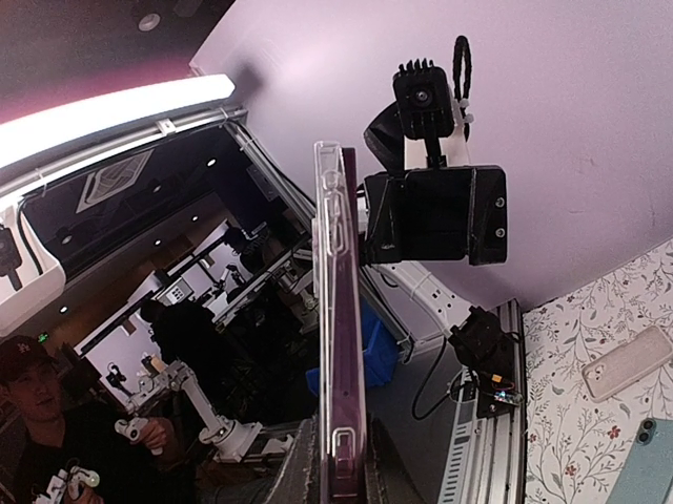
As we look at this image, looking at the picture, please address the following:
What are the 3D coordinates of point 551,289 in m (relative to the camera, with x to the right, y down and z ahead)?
(0.483, 0.088, 0.710)

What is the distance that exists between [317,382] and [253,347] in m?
2.90

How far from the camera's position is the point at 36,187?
1.127 ft

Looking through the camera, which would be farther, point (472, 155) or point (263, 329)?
point (263, 329)

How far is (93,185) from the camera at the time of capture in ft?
10.04

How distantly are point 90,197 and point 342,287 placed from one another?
13.502ft

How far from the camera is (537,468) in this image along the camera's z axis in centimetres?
37.8

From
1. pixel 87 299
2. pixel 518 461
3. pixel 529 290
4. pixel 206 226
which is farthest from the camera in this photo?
pixel 206 226

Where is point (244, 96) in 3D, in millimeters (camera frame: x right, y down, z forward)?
(-214, -354, 751)

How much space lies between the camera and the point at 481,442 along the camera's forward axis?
0.49 metres

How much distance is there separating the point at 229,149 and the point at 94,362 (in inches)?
108.80

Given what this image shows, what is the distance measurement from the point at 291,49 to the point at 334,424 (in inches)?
29.55

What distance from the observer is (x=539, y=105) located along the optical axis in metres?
0.56

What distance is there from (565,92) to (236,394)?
3.20m

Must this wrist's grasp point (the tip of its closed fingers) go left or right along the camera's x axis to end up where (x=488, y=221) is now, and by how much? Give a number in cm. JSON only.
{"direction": "right", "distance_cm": 9.8}

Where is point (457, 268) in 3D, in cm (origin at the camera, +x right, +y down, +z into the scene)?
(26.9, 4.0, 77.5)

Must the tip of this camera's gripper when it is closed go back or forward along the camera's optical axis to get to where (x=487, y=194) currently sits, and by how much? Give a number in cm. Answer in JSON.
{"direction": "forward", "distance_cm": 11.4}

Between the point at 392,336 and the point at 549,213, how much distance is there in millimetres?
483

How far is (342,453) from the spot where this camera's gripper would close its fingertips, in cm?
2.3

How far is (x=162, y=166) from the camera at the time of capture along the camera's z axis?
4.00 metres

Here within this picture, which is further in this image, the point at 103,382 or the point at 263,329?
the point at 263,329

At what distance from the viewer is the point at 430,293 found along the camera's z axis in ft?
1.90

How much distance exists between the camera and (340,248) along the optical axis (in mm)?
109

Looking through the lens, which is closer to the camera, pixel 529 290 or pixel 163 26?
pixel 529 290

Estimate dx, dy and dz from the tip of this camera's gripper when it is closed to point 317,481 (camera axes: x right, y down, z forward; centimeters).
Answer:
(-0.6, -0.5, -3.1)

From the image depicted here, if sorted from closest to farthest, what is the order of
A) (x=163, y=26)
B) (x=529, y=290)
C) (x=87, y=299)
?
(x=529, y=290), (x=163, y=26), (x=87, y=299)

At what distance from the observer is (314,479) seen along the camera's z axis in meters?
0.06
